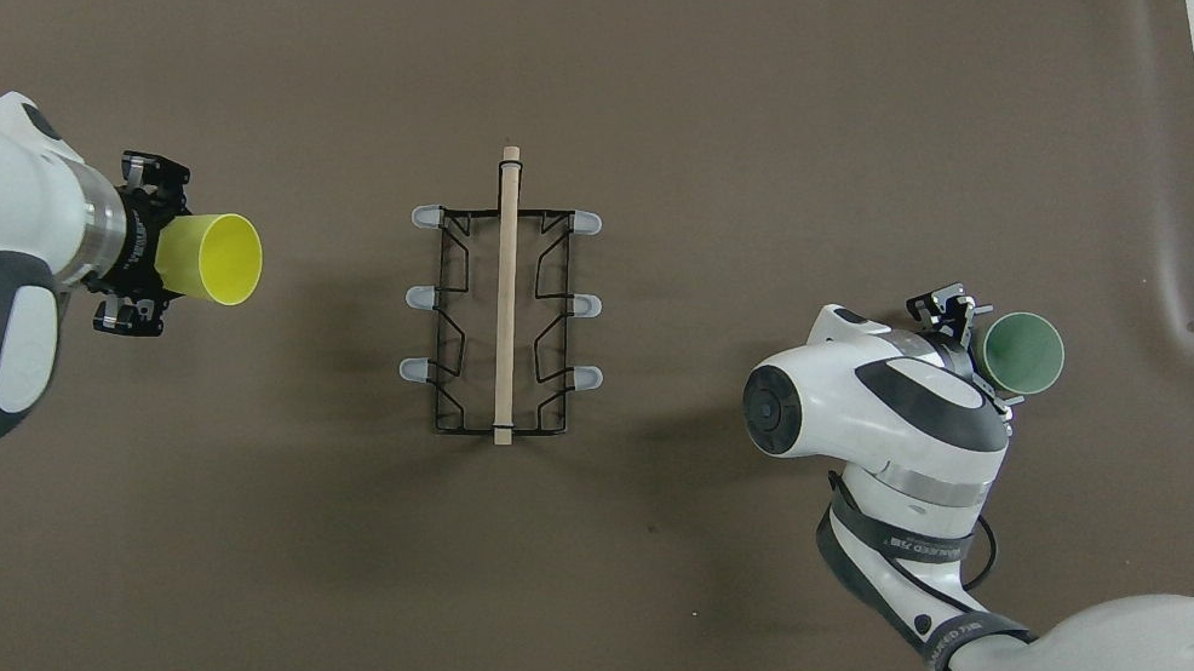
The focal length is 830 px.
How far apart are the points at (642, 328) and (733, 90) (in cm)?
27.6
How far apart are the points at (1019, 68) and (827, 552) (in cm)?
59.2
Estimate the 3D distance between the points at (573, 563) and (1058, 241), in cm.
60.9
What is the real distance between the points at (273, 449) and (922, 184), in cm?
73.1
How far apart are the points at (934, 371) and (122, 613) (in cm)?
76.2
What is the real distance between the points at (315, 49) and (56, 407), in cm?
45.9
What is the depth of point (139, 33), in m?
0.888
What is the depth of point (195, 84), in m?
0.884
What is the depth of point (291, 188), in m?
0.876
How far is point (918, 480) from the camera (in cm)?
58.0
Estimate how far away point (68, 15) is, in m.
0.891
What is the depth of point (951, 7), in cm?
88.9
